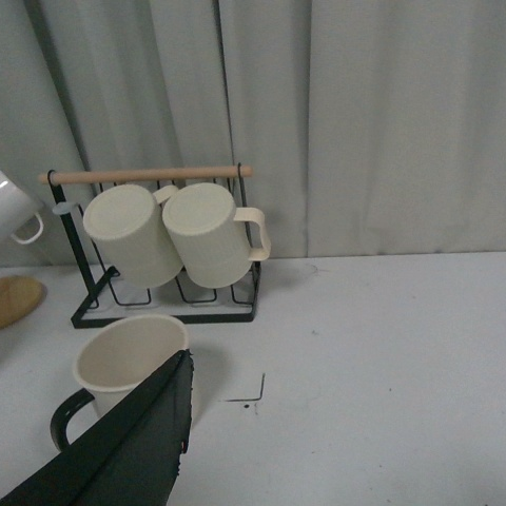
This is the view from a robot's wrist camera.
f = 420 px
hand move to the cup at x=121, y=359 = left 19.1 cm; down 21.4 cm; forward 22.0 cm
